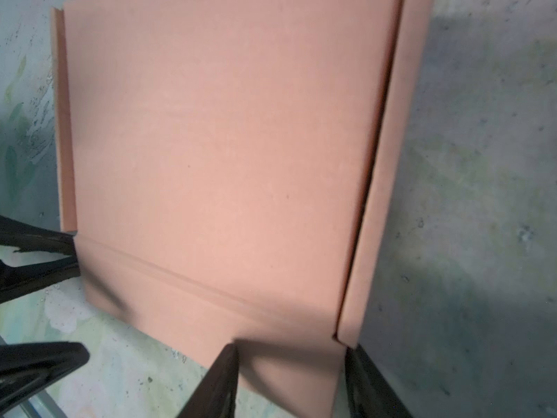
From where the picture was taken, pixel (309, 83) is about 69 millimeters away.
Pixel (356, 281) sits 70 millimeters from the camera.
The vector from pixel (517, 185) to pixel (356, 281) has a length of 82 millimeters.
Pixel (249, 134) is at a depth of 80 millimeters.
Pixel (476, 18) sits 108 millimeters from the camera.
